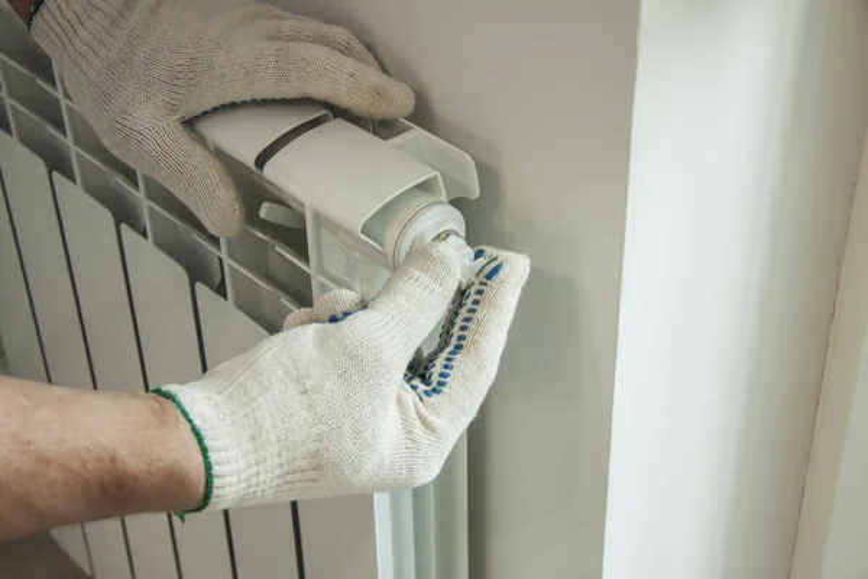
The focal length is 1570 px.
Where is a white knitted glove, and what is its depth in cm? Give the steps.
Pixel: (355, 385)
Edges: (207, 469), (525, 278)
Span in pixels = sqrt((525 - 207)^2 + (469 - 278)^2) = 371 px
Real span: about 19.0 cm
Depth = focal length * real span / span in pixels = 1570 * 19.0 / 371 = 80.4 cm
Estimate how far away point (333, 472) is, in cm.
79.9
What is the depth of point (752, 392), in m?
1.004
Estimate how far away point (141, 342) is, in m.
1.184
